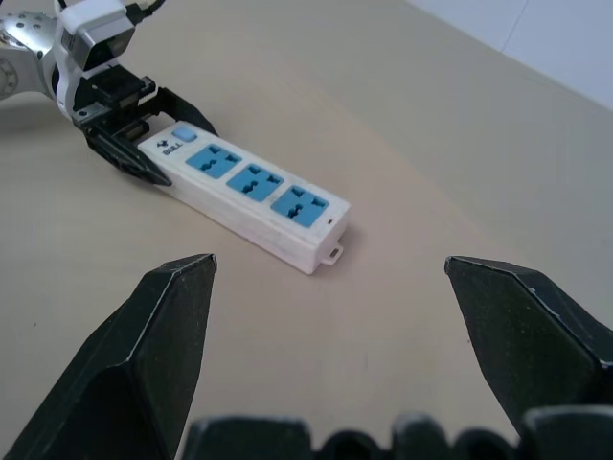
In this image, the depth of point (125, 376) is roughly 58 mm.
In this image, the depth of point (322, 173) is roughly 353 mm.
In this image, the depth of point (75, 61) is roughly 273 mm.
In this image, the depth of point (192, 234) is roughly 288 mm.
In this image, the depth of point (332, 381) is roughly 226 mm.
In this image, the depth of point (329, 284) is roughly 275 mm.
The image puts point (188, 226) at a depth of 292 mm.
